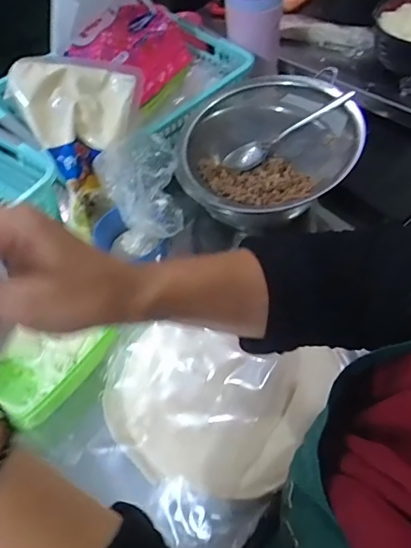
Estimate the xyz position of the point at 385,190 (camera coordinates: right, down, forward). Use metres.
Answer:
(0.264, -0.122, 0.697)

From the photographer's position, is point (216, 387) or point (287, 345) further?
point (216, 387)

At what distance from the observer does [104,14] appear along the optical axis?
0.616 m

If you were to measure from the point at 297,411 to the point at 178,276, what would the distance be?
0.740ft

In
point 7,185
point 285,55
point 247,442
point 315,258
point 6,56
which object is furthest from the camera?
point 6,56

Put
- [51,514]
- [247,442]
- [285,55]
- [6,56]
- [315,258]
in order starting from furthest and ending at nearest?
1. [6,56]
2. [285,55]
3. [247,442]
4. [315,258]
5. [51,514]

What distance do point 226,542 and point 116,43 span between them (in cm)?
57.9

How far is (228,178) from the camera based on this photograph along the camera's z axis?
56.7 cm

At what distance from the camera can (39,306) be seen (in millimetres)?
238

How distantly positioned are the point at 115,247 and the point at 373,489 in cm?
39.3

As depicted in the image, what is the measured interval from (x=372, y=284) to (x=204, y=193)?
0.233m

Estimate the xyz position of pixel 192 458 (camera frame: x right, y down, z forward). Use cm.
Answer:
(-1.2, 17.1, 45.3)

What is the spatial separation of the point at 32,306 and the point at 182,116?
43.8 centimetres

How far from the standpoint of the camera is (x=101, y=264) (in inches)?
10.30

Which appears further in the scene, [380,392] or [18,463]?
[380,392]

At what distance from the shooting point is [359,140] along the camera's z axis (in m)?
0.518

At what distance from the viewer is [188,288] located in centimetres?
30.0

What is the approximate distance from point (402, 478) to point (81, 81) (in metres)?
0.447

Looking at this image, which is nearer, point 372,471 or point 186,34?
point 372,471

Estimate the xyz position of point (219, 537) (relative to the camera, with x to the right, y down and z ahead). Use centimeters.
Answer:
(1.2, 22.4, 41.3)

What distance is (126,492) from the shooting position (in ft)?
1.433

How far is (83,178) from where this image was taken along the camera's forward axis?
1.752ft

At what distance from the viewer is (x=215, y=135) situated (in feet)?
1.996
